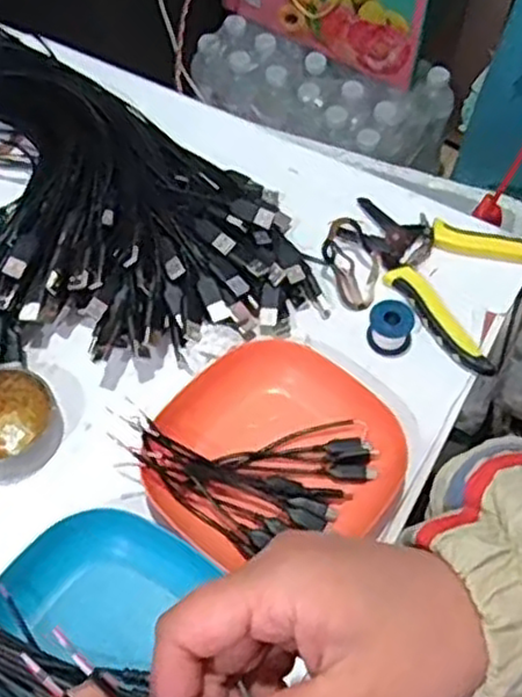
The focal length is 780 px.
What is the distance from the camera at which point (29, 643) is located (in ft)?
1.379

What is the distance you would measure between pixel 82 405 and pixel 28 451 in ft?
0.158

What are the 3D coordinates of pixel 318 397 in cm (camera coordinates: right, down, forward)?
(3.6, 3.1, 49.1)

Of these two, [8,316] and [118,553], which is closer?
[118,553]

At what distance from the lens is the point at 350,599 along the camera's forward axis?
9.91 inches

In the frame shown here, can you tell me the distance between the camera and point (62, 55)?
0.683m

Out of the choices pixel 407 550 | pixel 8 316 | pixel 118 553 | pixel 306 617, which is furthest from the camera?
pixel 8 316

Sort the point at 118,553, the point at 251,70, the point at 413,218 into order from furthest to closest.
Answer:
the point at 251,70 → the point at 413,218 → the point at 118,553

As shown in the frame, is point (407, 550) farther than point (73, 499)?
No

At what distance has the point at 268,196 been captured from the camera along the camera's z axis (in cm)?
58.9

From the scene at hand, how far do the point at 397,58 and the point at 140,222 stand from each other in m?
0.624

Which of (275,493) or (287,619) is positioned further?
(275,493)

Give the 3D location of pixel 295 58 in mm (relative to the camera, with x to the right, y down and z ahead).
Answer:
(49, -418, 1103)

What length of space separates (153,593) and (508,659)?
0.770 ft

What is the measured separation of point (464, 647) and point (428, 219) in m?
0.390

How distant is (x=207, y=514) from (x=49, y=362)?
15.9 centimetres

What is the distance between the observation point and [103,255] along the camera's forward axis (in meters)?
0.529

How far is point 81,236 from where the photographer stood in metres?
0.532

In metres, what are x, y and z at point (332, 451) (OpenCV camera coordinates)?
(0.044, 0.064, 0.484)

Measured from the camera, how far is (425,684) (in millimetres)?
249

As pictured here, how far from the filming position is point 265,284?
53.2cm

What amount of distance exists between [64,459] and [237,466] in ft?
0.355

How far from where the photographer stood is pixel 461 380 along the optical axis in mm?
512
